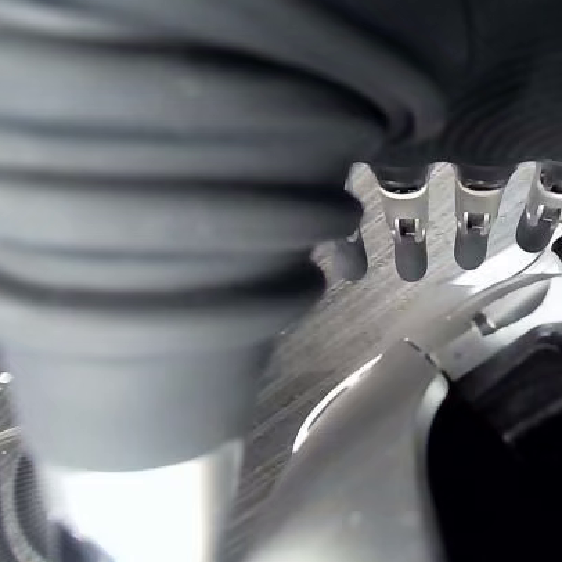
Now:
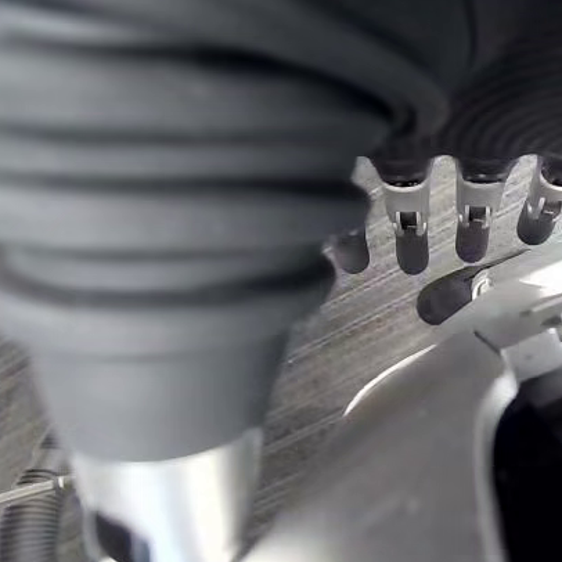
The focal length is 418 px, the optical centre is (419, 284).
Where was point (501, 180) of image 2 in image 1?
on the gripper
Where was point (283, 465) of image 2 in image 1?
[290, 433]
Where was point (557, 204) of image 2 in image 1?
on the gripper
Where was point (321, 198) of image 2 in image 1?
on the gripper
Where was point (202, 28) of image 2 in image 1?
on the gripper
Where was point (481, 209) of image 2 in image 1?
on the gripper
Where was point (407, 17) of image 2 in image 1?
on the gripper
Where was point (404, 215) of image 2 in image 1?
on the gripper
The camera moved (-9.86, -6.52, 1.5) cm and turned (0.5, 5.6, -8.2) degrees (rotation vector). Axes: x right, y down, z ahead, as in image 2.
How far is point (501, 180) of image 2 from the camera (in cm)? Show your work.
In image 1: it moves with the camera, so can't triangulate
Depth by eye ≈ 14.9 cm
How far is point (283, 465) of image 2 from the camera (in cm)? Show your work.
In image 1: (290, 433)
Lens distortion: small
With the camera's turn undone = (290, 433) rotated by (-0.5, -5.6, 8.2) degrees = (222, 419)
Parallax in x = 222 - 283 = -61 px
Pixels from centre = 222 - 419 = -197 px
Depth = (focal length * move right - pixels from centre * move ahead) / parallax = (418 * (-9.86) - (-197) * 1.5) / (-61) = (-4121.48 - (-295.5)) / (-61) = -3825.98 / (-61) = 62.7 cm
